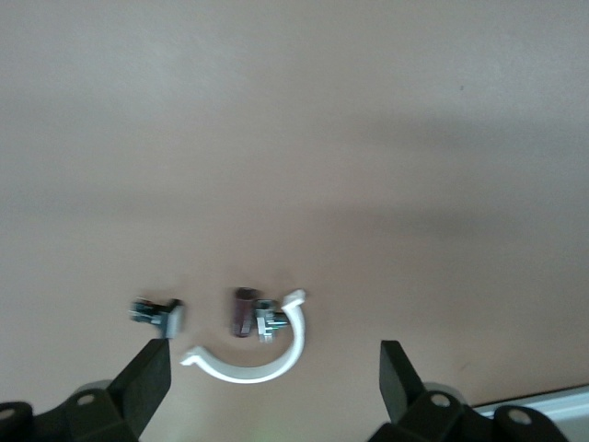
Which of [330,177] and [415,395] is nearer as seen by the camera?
[415,395]

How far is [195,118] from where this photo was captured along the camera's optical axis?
0.40 meters

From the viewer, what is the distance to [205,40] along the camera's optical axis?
375 millimetres

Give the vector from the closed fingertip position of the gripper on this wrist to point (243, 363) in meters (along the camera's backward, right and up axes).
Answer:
(-0.357, -0.069, -0.140)

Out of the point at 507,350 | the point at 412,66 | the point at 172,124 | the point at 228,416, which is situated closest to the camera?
the point at 412,66

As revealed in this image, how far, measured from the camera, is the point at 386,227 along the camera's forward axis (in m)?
0.44

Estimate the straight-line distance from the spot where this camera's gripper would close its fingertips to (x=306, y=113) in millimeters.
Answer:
301

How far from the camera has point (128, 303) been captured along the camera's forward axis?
49.1 centimetres

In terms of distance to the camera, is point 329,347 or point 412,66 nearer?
point 412,66

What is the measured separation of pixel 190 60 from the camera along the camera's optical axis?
15.06 inches

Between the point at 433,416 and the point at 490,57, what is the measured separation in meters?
0.40

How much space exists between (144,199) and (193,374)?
273mm

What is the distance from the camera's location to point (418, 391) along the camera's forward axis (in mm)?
115

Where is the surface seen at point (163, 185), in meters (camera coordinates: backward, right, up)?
(-0.432, -0.163, 0.048)

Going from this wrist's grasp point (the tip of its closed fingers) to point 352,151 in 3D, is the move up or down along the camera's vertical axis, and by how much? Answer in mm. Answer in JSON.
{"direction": "up", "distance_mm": 147}

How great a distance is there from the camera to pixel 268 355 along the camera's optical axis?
20.31 inches

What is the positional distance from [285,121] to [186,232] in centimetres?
18.7

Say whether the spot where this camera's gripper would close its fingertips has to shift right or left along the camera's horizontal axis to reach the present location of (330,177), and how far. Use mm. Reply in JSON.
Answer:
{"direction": "right", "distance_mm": 50}

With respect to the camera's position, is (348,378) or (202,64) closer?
(202,64)

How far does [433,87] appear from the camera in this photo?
15.21 inches

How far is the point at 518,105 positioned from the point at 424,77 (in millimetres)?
110

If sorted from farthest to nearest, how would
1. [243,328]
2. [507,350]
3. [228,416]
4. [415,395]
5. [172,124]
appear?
[228,416] > [507,350] > [243,328] > [172,124] > [415,395]

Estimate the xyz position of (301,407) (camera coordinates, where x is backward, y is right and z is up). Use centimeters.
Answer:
(-54.8, 0.6, -28.2)

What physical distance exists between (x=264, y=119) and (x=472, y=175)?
25.2 cm

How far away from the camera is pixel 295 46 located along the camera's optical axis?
1.232 ft

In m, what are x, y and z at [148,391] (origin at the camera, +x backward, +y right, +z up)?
(-0.129, -0.054, -0.061)

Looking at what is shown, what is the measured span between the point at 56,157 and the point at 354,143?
0.35 metres
